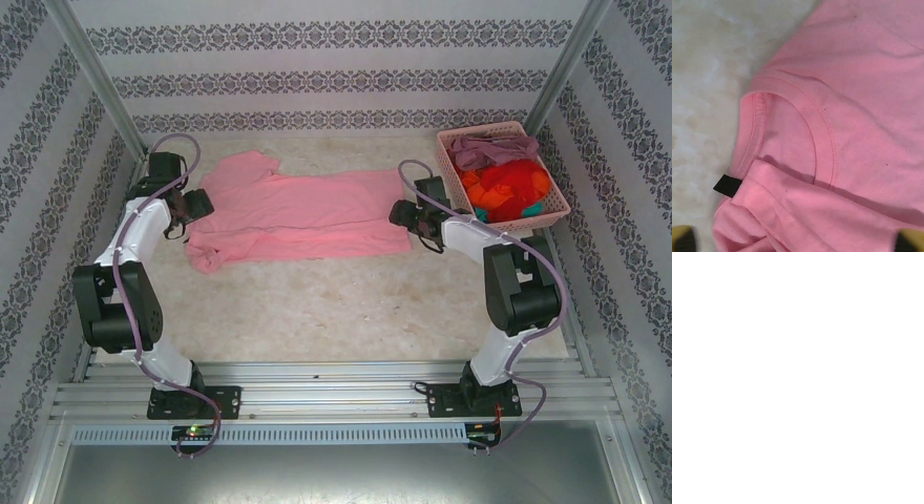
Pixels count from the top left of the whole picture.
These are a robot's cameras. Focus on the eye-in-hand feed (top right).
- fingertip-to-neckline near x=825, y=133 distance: 144 mm
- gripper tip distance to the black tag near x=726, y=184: 122 mm
